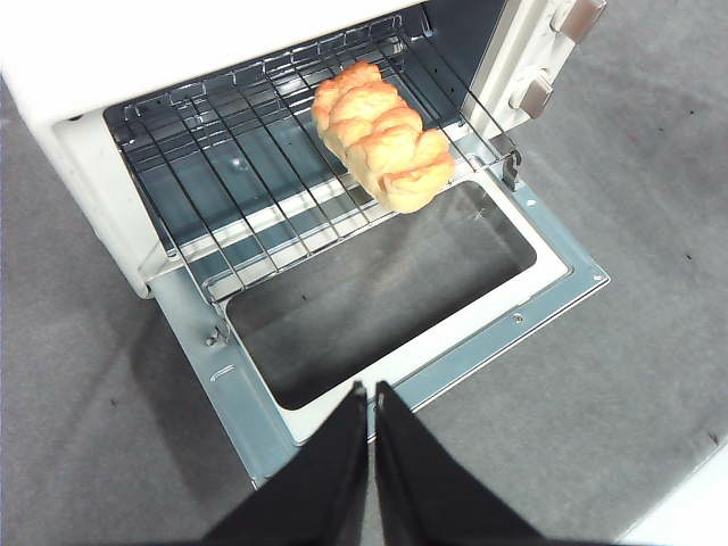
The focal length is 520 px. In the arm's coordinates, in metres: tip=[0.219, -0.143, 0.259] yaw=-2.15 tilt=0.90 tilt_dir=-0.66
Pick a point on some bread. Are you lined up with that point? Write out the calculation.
Bread: pixel (381, 134)
Where the gripper would land if lowered vertically: (334, 502)
Offset right in the image: about 0.016 m
Offset up in the image: about 0.192 m
Image right, in the arm's axes = (cos(yaw), sin(yaw)) = (cos(-2.15), sin(-2.15)) = (-0.547, -0.837)
Image up, in the arm's axes = (-sin(yaw), cos(yaw)) = (0.837, -0.547)
Move = offset right * image right + offset up * image up = 0.016 * (-0.547, -0.837) + 0.192 * (0.837, -0.547) = (0.152, -0.118) m
Goal = tip + move = (0.219, -0.143) + (0.152, -0.118) = (0.371, -0.261) m
Length of the move = sqrt(0.152^2 + (-0.118)^2) = 0.192 m
Lined up (within 0.02 m)? 0.192 >= 0.02, so no
